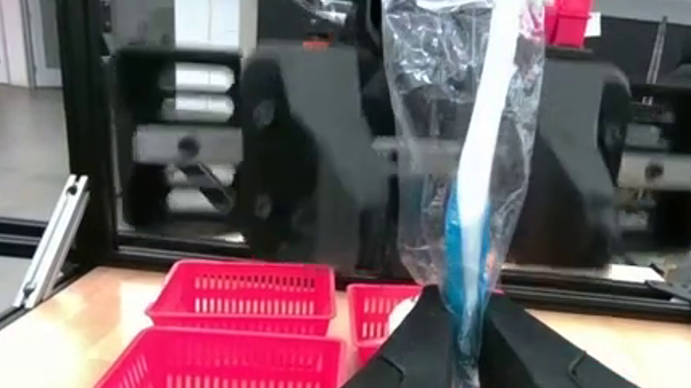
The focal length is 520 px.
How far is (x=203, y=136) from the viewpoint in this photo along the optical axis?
16.0 cm

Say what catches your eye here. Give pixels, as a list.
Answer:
- clear-wrapped toothbrush (466, 123)

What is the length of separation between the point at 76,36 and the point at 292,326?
38.0cm

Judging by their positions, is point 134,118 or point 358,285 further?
point 358,285

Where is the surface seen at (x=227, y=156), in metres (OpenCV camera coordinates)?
(-0.034, -0.011, 0.157)

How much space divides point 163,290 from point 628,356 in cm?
45.6

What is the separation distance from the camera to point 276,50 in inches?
5.54

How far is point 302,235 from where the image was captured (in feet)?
0.463

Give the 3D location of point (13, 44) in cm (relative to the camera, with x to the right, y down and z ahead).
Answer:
(-283.4, -128.1, 490.3)

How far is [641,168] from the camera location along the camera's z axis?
156mm

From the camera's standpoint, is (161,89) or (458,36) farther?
(161,89)

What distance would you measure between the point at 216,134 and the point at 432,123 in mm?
79

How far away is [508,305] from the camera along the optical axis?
9.3 centimetres

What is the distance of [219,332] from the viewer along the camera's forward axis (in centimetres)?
40.0

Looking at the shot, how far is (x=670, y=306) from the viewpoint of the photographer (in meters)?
0.576

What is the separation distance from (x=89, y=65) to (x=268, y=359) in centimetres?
37.5

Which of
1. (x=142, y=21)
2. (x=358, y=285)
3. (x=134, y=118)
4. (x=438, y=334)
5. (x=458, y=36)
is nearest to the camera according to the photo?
(x=438, y=334)

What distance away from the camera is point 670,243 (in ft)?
0.528
